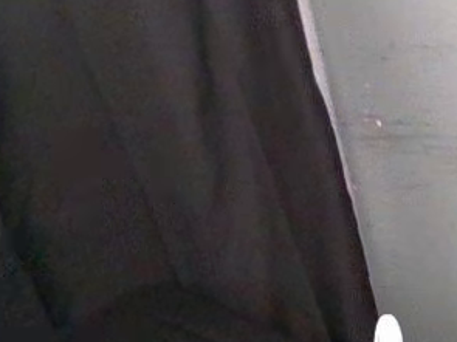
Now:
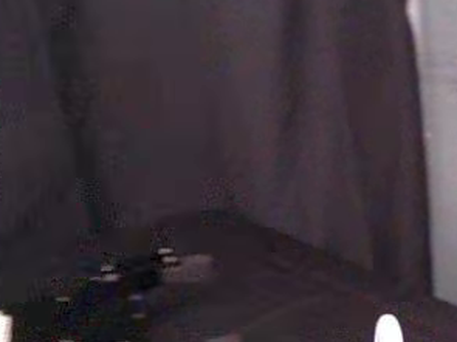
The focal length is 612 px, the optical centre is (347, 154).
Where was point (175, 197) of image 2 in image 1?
[121, 278]
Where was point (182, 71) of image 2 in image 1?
[109, 165]
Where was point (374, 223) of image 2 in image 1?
[313, 274]
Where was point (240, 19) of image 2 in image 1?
[157, 109]
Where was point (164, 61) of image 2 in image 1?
[91, 158]
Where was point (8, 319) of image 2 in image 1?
out of view
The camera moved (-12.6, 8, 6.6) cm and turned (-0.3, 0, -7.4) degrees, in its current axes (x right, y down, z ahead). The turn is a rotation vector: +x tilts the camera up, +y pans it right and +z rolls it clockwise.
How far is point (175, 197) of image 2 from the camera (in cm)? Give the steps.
Match in image 1: (121, 278)
Lens distortion: small
Without the rotation = (121, 278) rotated by (0.3, 0, 7.4) degrees = (107, 245)
Disparity in x = 107 - 175 = -68 px
Pixels from centre = 107 - 347 = -240 px
Depth = (focal length · move right - pixels from centre · move ahead) / disparity = (612 · (-12.6) - (-240) · 6.6) / (-68) = (-7711.2 - (-1584)) / (-68) = -6127.2 / (-68) = 90.1 cm
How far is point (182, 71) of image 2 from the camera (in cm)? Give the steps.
Match in image 1: (109, 165)
Lens distortion: small
Without the rotation = (109, 165) rotated by (0.3, 0, 7.4) degrees = (110, 131)
Disparity in x = 110 - 182 = -72 px
Pixels from centre = 110 - 347 = -237 px
Depth = (focal length · move right - pixels from centre · move ahead) / disparity = (612 · (-12.6) - (-237) · 6.6) / (-72) = (-7711.2 - (-1564.2)) / (-72) = -6147 / (-72) = 85.4 cm
